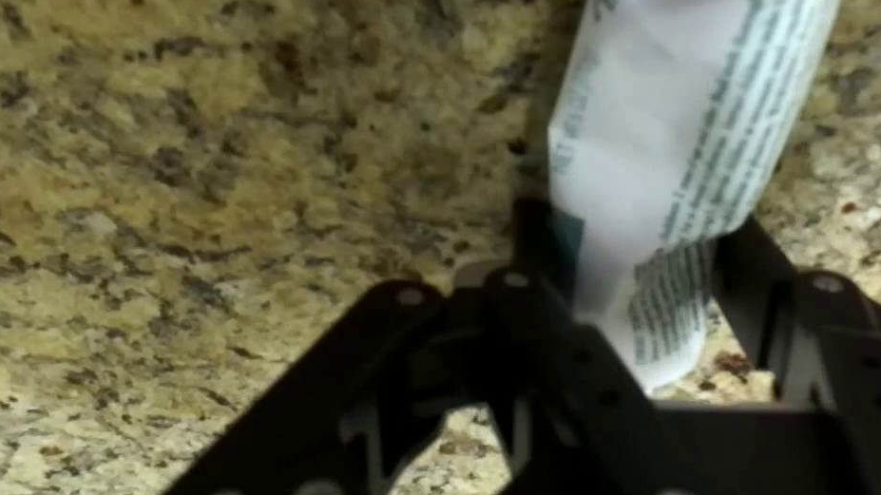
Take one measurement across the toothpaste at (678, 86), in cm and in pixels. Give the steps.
Physical span ≈ 4.3 cm
Edge pixels: (570, 55), (795, 120)
Span in the image = √((795 − 570)² + (120 − 55)²) = 234 px
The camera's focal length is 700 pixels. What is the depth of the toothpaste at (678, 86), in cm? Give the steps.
Depth = focal length × physical span ÷ span in the image = 700 × 4.3 ÷ 234 = 12.9 cm
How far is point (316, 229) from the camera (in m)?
0.175
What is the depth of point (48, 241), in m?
0.177
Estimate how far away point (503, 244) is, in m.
0.179
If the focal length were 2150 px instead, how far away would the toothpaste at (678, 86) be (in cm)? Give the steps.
Depth = focal length × physical span ÷ span in the image = 2150 × 4.3 ÷ 234 = 39.5 cm
